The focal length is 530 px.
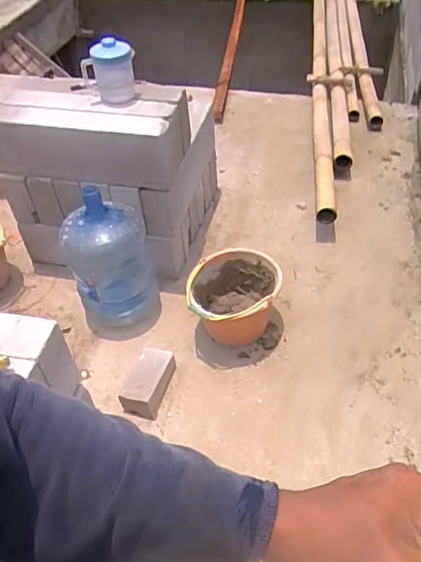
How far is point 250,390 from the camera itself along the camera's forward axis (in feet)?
5.423

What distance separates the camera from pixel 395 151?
8.250ft

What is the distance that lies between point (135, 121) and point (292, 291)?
0.796 meters

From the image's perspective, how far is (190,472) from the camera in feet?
1.120

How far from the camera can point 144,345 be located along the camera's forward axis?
1775 mm

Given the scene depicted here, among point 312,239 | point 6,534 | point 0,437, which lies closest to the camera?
point 0,437

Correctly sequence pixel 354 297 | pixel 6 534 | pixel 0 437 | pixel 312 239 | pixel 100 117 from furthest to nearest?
pixel 312 239 → pixel 354 297 → pixel 100 117 → pixel 6 534 → pixel 0 437

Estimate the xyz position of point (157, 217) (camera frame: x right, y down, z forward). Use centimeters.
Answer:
(-18.0, -21.4, 178.9)

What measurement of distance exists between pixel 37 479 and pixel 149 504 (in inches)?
2.87

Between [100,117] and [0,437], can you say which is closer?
[0,437]

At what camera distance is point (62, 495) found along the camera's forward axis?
33.2 cm

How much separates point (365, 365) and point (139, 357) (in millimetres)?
733

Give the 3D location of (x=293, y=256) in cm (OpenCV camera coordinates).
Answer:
(32.9, -9.8, 207.0)

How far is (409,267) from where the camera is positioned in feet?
6.432

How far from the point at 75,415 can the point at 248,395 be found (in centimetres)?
133.0

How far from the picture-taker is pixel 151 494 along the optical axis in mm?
331

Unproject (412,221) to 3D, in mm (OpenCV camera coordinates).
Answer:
(838, -247, 2157)

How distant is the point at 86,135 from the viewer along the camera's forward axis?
159.9 cm

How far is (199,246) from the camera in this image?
2125 millimetres

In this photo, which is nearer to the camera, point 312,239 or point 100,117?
point 100,117

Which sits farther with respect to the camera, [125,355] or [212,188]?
[212,188]

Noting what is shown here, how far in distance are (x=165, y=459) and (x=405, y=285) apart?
172.4cm

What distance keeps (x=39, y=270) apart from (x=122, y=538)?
1907 millimetres
